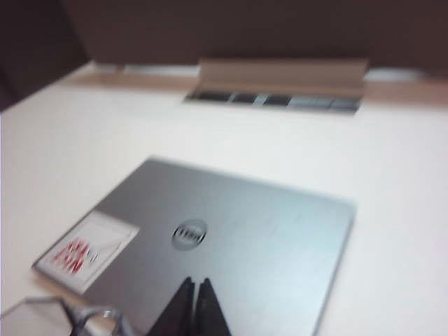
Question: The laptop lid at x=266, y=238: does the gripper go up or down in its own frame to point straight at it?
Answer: down

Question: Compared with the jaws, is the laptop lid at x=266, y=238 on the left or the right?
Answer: right

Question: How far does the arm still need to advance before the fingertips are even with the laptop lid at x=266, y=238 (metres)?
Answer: 0.194

